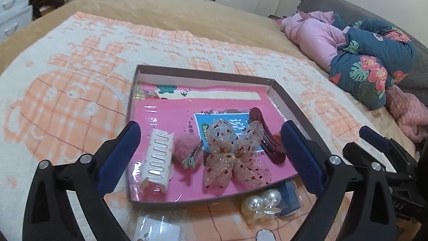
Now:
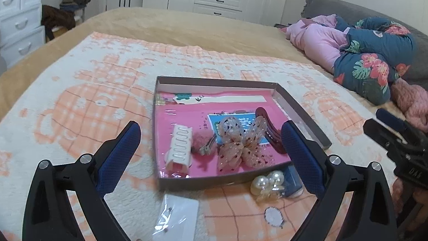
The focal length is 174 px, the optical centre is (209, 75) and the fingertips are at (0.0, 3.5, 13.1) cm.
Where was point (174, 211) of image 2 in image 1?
[151, 237]
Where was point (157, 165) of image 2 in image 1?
[131, 178]
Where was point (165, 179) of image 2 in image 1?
[138, 202]
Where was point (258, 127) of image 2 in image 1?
[254, 134]
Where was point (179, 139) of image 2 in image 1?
[157, 149]
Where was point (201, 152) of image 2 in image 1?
[184, 165]
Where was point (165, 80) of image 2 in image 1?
[146, 70]
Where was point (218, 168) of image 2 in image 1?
[204, 183]
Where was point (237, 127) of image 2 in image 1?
[228, 133]
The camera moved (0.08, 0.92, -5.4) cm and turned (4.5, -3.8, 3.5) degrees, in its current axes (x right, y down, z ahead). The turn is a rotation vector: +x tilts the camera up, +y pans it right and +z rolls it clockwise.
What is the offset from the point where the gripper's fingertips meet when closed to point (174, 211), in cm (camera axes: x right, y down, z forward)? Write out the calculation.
In image 1: (151, 237)
Lens distortion: too large to triangulate
Depth ≈ 14.1 cm
Right of the camera ≈ -3.8 cm
Down from the camera ≈ 14.5 cm
Offset = (right, down, depth) - fingertips = (-3.8, 14.5, 14.1) - (0.0, 3.5, 13.1) = (-3.8, 11.0, 1.0) cm
Between the fingers? no
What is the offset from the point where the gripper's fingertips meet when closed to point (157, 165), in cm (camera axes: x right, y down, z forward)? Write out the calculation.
In image 1: (131, 178)
Lens distortion: too large to triangulate
Depth ≈ 17.4 cm
Right of the camera ≈ -6.0 cm
Down from the camera ≈ 10.4 cm
Offset = (right, down, depth) - fingertips = (-6.0, 10.4, 17.4) - (0.0, 3.5, 13.1) = (-6.0, 6.9, 4.3) cm
Between the fingers? no
